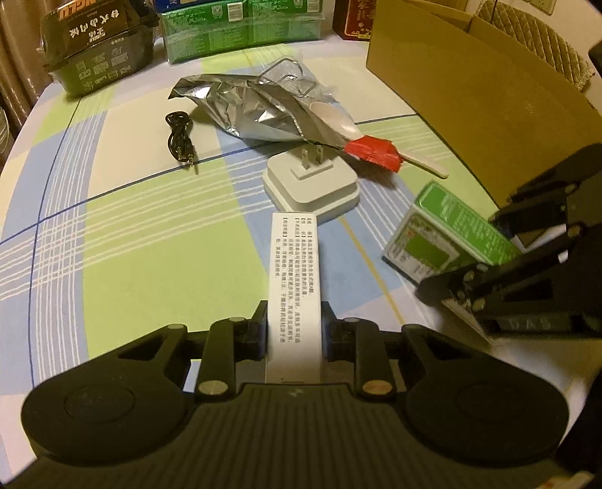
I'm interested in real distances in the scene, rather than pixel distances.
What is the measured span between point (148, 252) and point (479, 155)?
313mm

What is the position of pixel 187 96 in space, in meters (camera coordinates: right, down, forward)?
(-0.103, -0.137, 0.227)

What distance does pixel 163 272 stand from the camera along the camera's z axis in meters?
0.185

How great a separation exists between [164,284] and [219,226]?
0.198ft

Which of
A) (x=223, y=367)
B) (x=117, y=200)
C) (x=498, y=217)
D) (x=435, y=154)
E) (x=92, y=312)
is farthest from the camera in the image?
(x=435, y=154)

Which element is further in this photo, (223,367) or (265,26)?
(265,26)

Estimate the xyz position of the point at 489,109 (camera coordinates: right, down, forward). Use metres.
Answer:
(0.178, -0.122, 0.193)

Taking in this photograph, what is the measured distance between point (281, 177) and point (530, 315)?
17.5 centimetres

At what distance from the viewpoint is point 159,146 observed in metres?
0.249

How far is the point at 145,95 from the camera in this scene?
0.987 ft

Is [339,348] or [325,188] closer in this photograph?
[339,348]

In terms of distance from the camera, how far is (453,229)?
136 millimetres

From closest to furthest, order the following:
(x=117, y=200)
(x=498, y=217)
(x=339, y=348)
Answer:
1. (x=339, y=348)
2. (x=498, y=217)
3. (x=117, y=200)

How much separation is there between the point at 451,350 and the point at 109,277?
0.715ft

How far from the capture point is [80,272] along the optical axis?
7.01 inches

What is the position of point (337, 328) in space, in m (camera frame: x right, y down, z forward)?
(0.016, 0.034, 0.103)

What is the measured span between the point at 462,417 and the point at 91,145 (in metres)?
0.380

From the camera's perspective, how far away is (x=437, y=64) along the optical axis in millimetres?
229

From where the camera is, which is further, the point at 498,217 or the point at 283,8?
the point at 283,8

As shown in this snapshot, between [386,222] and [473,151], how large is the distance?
135mm

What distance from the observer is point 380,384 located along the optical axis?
0.201 feet

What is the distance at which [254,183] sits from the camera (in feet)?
0.753

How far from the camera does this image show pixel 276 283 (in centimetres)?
13.8
